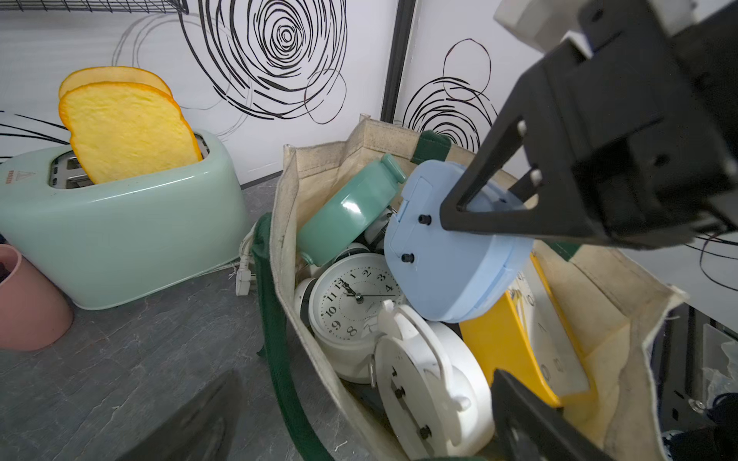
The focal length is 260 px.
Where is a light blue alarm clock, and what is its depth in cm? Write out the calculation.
Location: (452, 263)
Endpoints: (403, 199), (498, 299)
Apparent size = sqrt((498 - 403)^2 + (299 - 199)^2) = 138 px
Physical size: about 9.0 cm
Depth = focal length * physical size / apparent size = 260 * 9.0 / 138 = 17.0 cm
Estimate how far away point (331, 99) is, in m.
0.633
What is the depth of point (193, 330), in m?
0.342
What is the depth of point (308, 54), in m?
0.540
